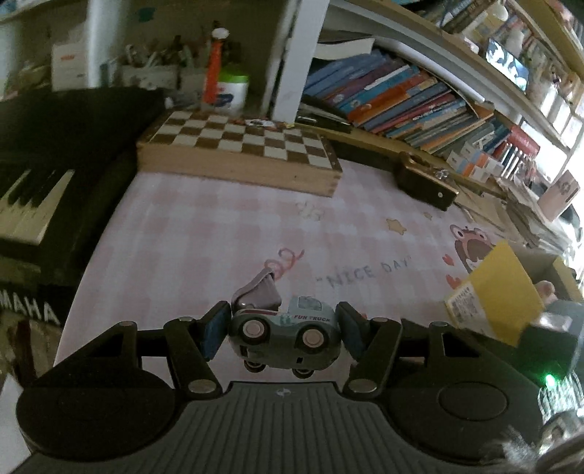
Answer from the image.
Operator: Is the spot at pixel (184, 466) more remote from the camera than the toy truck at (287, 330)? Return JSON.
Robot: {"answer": false}
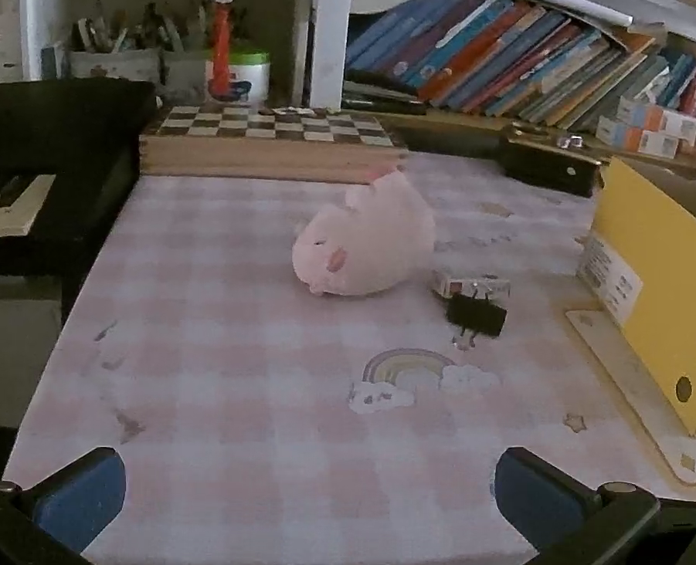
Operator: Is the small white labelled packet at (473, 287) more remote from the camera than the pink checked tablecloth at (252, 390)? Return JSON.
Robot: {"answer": true}
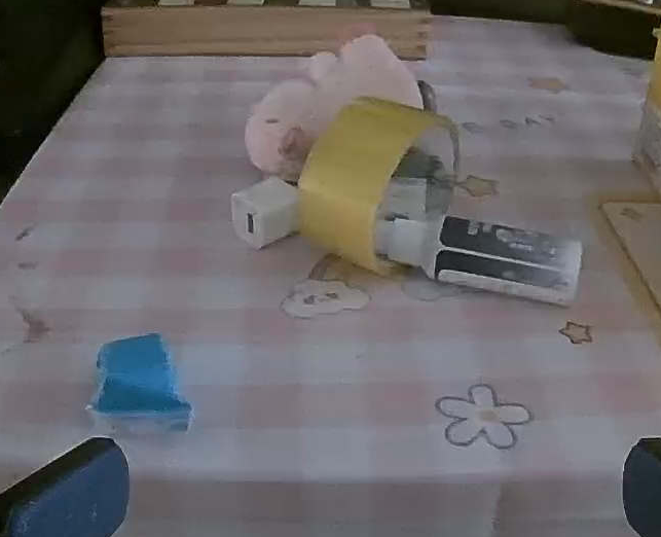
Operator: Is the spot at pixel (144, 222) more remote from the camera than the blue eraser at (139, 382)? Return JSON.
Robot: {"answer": true}
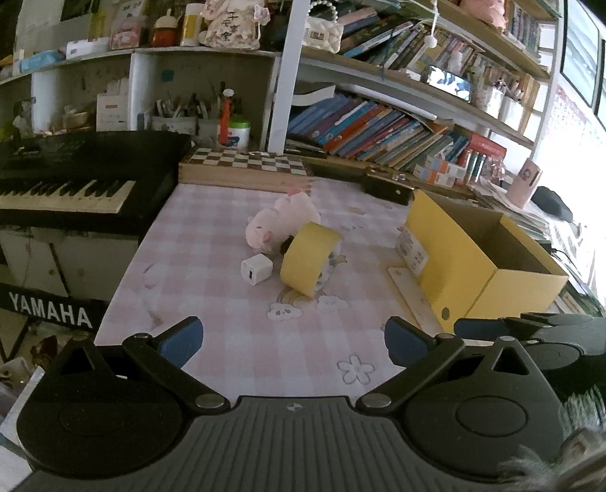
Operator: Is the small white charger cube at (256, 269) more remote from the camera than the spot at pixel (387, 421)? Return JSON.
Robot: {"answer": true}
